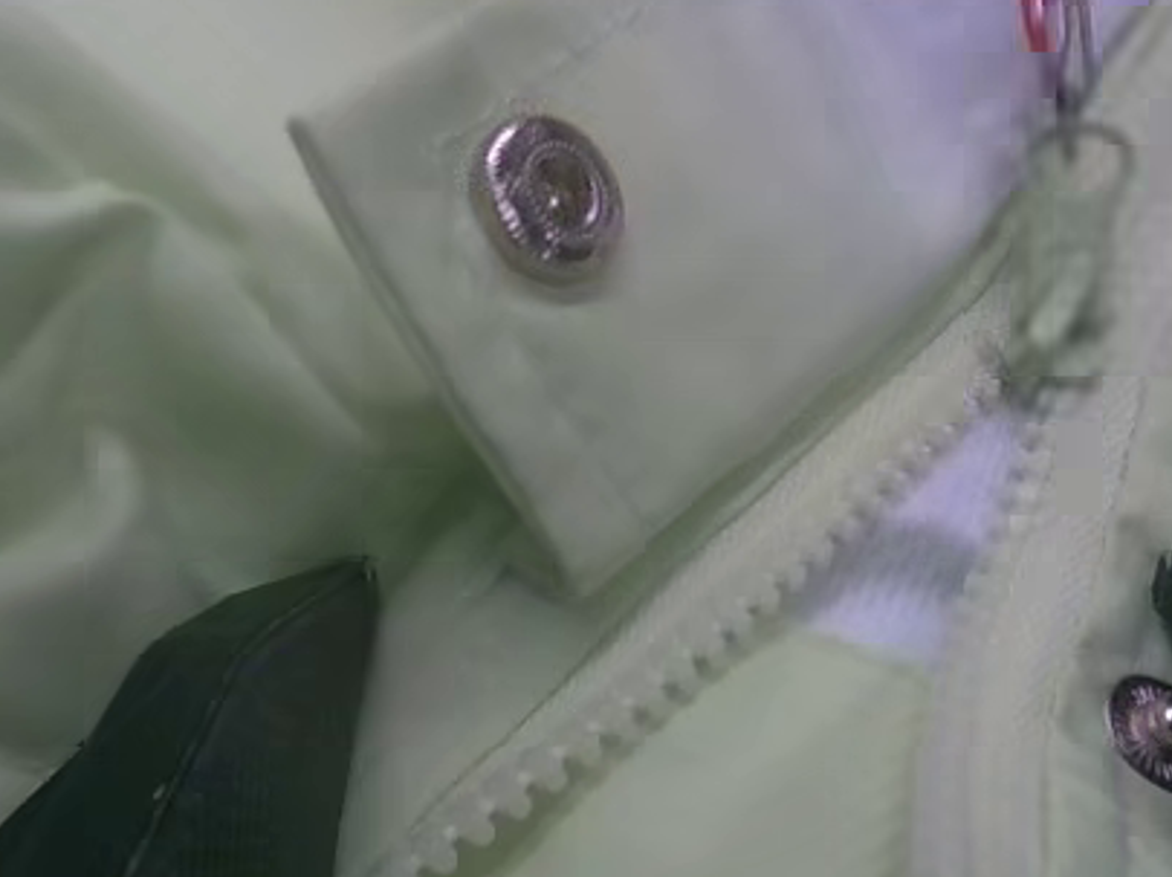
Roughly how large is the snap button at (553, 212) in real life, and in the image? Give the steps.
True size: about 1.3 cm
Edges: (507, 120), (587, 281)
Size in pixels = sqrt((587 - 507)^2 + (281 - 120)^2) = 180 px
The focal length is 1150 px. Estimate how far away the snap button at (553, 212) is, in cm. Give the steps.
Distance = focal length * true size / size in pixels = 1150 * 1.3 / 180 = 8.3 cm
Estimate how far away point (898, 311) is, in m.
0.105
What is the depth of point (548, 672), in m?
0.094
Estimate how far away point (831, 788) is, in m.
0.090
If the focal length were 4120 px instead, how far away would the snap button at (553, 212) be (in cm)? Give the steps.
Distance = focal length * true size / size in pixels = 4120 * 1.3 / 180 = 29.8 cm
